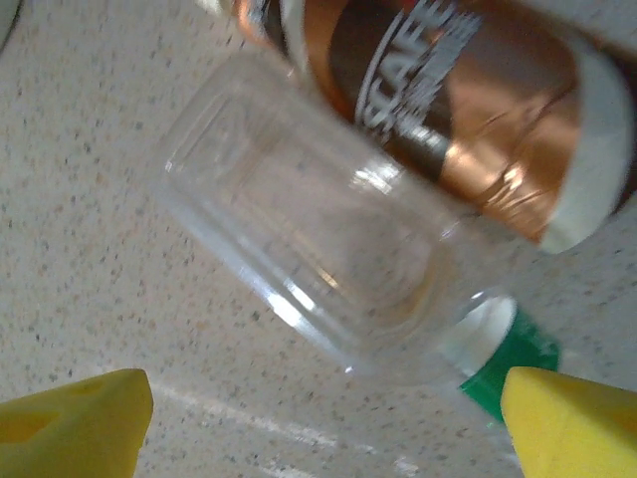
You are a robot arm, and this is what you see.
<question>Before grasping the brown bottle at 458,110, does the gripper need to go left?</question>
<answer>No.</answer>
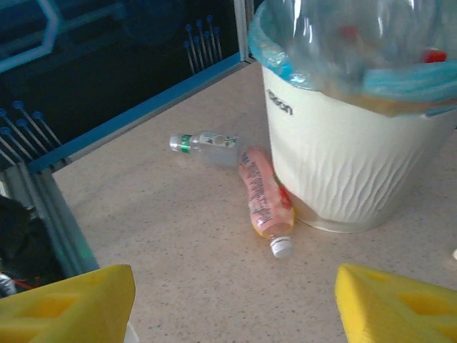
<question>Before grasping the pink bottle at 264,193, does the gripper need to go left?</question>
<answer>No.</answer>
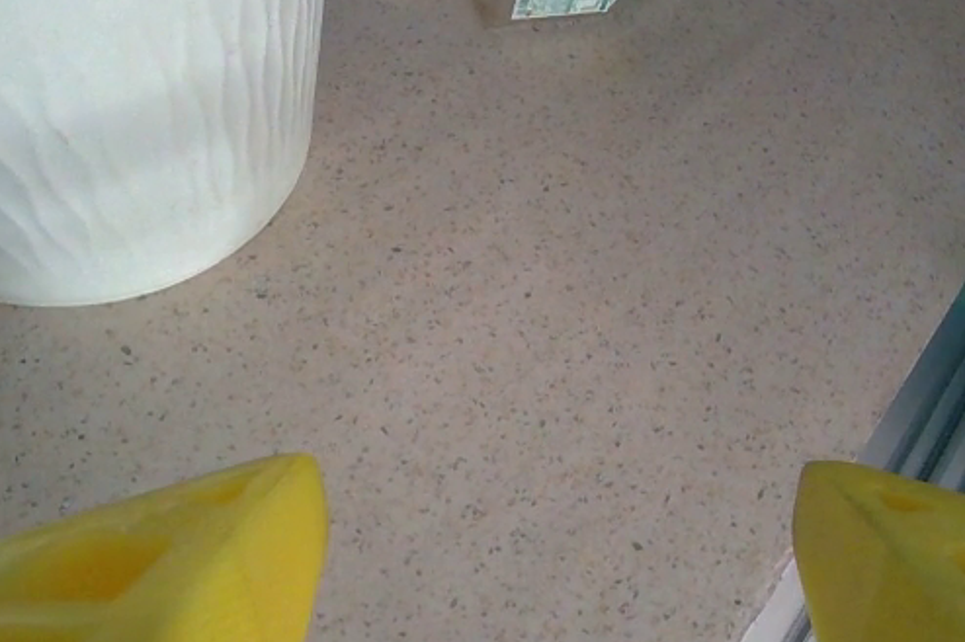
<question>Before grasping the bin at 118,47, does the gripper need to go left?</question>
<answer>Yes.</answer>
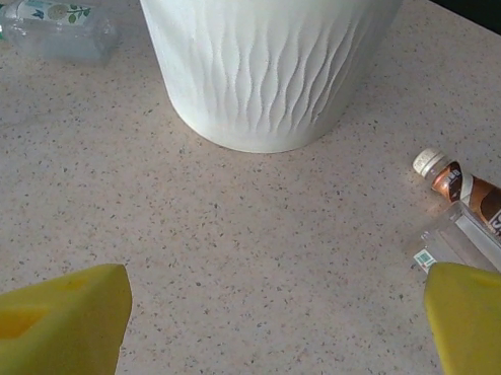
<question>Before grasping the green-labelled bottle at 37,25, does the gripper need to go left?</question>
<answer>Yes.</answer>
